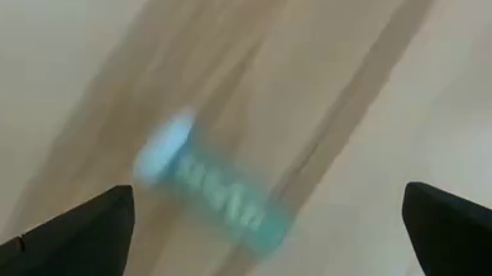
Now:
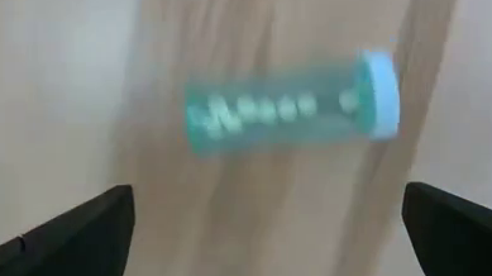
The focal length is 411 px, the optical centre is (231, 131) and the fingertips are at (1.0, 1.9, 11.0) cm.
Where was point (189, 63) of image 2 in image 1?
[180, 54]
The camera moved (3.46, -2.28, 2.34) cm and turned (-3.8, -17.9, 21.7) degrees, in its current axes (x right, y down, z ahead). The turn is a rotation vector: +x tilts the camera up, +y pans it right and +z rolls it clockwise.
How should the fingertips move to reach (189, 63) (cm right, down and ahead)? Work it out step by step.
Same point in image 1: (180, 54)
Lens distortion: small
Corrected for the turn = (180, 54) rotated by (3.8, 17.9, -21.7) degrees = (276, 26)
Disparity in x = 276 - 189 = 87 px
Pixels from centre = 276 - 231 = 45 px
Depth = (focal length · move right - pixels from centre · move ahead) / disparity = (411 · 3.46 - 45 · 2.34) / 87 = (1422.06 - 105.3) / 87 = 1316.76 / 87 = 15.1 cm
Right of the camera = (x - centre x) · depth / focal length = (189 - 231) · 15.1 / 411 = -1.5 cm
Down from the camera = (y - centre y) · depth / focal length = (63 - 131) · 15.1 / 411 = -2.5 cm
From the fingertips = (right, down, depth) - fingertips = (-1.5, -2.5, 15.1) - (1.0, 1.9, 11.0) = (-2.5, -4.4, 4.1) cm
Would closing now pinch that exact spot? no
